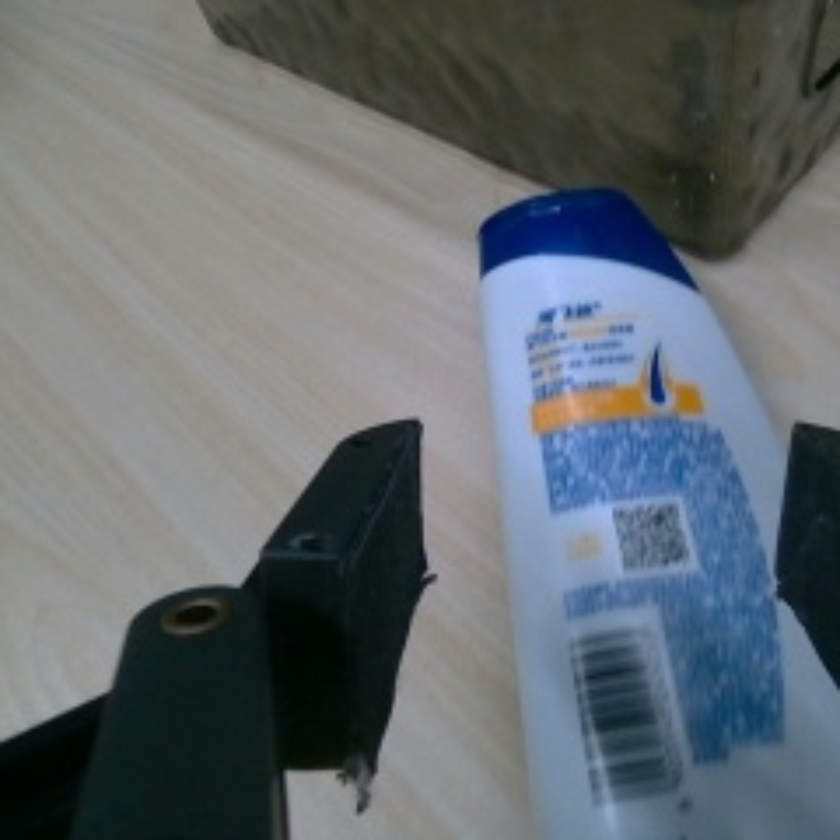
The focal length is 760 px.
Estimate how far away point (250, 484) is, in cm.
20.1
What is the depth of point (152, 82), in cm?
31.7
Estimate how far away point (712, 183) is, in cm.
19.3
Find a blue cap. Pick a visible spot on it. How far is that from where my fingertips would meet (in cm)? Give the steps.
Where the fingertips would meet: pixel (587, 464), depth ~ 11.2 cm
Blue cap: pixel (575, 222), depth ~ 18.3 cm
Ahead = object depth - fingertip depth = 18.3 - 11.2 = 7.1 cm
Right of the fingertips ~ 0.3 cm
Down from the fingertips ~ -5.4 cm
Distance = sqrt(ahead**2 + right**2 + down**2) = sqrt(7.1**2 + 0.3**2 + (-5.4)**2) = 8.9 cm
